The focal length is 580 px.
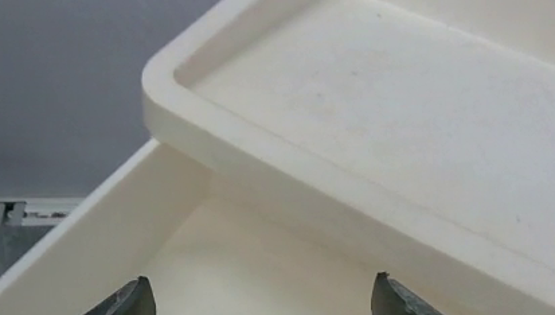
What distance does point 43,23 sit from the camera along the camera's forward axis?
48.5 cm

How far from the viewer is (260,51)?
1.002 ft

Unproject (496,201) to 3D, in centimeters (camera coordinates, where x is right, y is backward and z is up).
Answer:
(9.0, -23.9, -1.8)

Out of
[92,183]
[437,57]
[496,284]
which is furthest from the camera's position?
[92,183]

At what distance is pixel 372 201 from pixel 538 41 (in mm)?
174

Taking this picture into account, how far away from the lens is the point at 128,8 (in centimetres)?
48.7

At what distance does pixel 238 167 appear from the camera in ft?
0.791

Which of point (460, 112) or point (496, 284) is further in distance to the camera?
point (460, 112)

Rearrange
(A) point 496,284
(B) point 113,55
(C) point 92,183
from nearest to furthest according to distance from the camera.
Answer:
(A) point 496,284 → (B) point 113,55 → (C) point 92,183

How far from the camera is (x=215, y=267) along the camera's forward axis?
0.296m

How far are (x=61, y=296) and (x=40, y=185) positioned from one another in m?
0.399

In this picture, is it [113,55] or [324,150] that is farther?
[113,55]

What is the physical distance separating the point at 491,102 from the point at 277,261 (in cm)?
13.4

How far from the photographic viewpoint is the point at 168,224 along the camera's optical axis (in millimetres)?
295

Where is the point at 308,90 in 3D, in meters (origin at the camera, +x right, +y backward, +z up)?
(0.015, -0.285, 0.031)

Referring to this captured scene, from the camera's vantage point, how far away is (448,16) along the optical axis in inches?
13.76

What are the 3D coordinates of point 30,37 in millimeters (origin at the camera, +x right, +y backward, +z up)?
(-205, -492, 99)

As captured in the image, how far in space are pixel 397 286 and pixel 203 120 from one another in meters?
0.135

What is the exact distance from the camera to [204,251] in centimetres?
30.2

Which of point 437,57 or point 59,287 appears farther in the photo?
point 437,57

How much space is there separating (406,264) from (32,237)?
15.40 inches

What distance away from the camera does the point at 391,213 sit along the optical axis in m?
0.215
